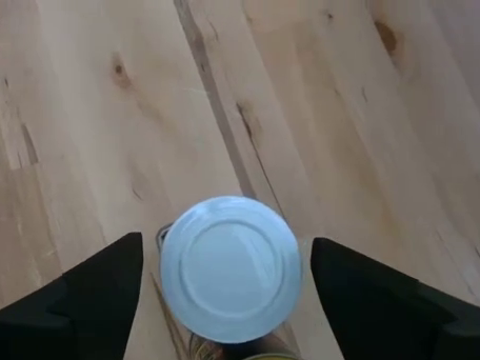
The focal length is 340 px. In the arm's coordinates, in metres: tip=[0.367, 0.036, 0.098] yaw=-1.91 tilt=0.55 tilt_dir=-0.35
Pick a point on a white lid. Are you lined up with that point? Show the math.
White lid: at (230, 267)
Spot straight below the gripper: (230, 250)
Gap right in the picture: about 0.000 m
Gap up in the picture: about -0.005 m
Picture right, in the arm's axes = (cos(yaw), sin(yaw)) = (cos(-1.91), sin(-1.91)) = (-0.333, -0.943)
Picture up, in the arm's axes = (-sin(yaw), cos(yaw)) = (0.943, -0.333)
Move = gap right * picture right + gap up * picture up = 0.000 * (-0.333, -0.943) + (-0.005) * (0.943, -0.333) = (-0.005, 0.002) m
Target = tip + move = (0.367, 0.036) + (-0.005, 0.002) = (0.362, 0.038) m
Distance to move = sqrt((-0.005)^2 + 0.002^2) = 0.005 m
Lined up (within 0.02 m)? 0.005 < 0.02, so yes
